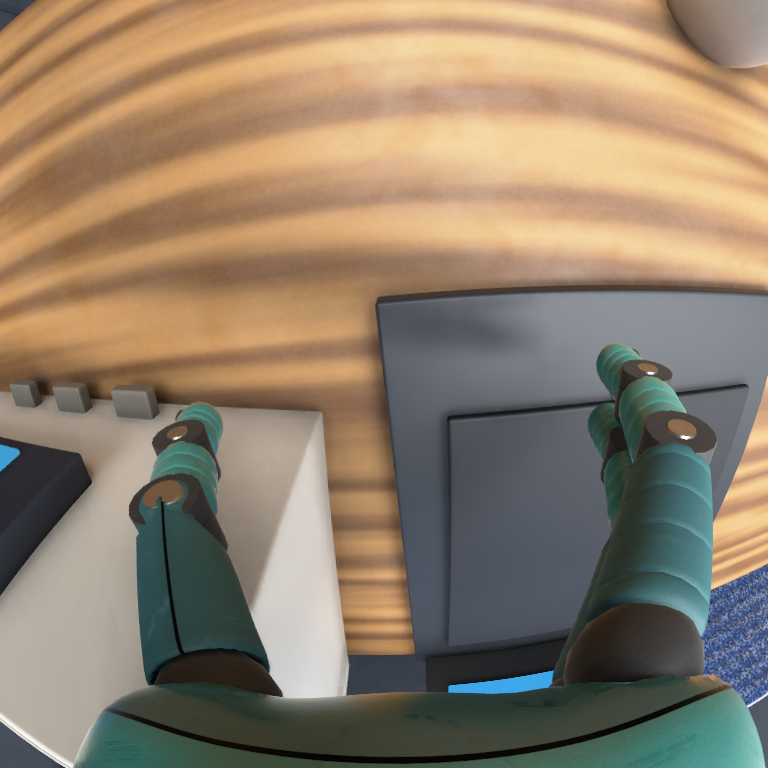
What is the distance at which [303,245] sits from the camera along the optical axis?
0.582ft

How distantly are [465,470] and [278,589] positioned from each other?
0.383ft

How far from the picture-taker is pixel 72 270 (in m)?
0.182

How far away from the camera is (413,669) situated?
2.732 feet

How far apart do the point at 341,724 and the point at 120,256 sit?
238 mm

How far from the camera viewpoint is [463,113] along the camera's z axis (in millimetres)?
147

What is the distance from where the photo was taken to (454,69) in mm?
137

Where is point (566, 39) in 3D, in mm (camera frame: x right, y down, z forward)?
(91, -172, 123)

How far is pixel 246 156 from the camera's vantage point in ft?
0.520

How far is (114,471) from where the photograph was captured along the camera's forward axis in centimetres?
15.2

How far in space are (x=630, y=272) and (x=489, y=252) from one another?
3.22 inches

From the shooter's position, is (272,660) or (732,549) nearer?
(272,660)

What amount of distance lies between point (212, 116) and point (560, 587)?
38.0cm

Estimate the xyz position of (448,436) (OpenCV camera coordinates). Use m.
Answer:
(0.033, 0.027, 0.194)

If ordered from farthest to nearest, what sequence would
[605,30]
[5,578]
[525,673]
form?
[525,673], [605,30], [5,578]

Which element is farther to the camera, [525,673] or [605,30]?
[525,673]

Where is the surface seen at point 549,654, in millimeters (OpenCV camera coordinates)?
(158, 259, 284)

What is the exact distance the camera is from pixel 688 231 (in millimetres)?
159

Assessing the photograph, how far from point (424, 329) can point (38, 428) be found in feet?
0.812

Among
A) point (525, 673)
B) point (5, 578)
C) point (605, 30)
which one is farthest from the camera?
point (525, 673)

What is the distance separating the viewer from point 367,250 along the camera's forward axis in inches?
6.99

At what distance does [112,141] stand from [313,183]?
0.128 m

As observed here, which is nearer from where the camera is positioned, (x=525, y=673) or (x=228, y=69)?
(x=228, y=69)
